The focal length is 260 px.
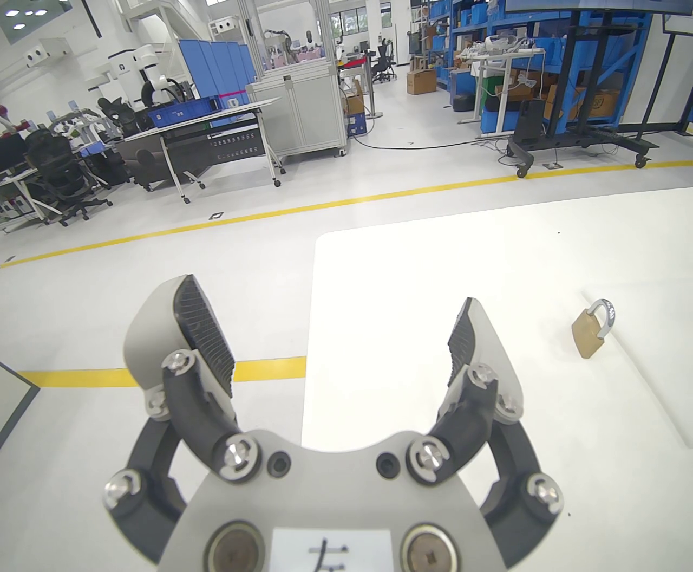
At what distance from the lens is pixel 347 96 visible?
315.2 cm

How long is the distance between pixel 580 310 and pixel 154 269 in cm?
245.0

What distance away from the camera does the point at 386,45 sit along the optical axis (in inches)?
222.71

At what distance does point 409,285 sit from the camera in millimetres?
388

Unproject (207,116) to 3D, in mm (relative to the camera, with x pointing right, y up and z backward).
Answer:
(-1184, 1555, -2285)

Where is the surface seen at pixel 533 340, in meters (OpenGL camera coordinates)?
(0.231, -0.064, -0.295)

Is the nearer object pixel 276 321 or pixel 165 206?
pixel 276 321

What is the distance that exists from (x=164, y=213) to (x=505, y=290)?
130.51 inches

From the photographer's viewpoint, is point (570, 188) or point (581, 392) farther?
point (570, 188)

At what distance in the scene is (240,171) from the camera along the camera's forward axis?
3.24 m

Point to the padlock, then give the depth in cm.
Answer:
(588, 336), 26.3 cm

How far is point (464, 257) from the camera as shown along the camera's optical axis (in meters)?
0.41

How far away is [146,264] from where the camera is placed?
207.3cm

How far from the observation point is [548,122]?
79.54 inches

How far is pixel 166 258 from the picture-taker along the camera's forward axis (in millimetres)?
2084

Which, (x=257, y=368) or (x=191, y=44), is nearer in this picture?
(x=257, y=368)

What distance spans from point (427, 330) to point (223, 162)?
3.08 m

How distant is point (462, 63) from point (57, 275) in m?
5.32
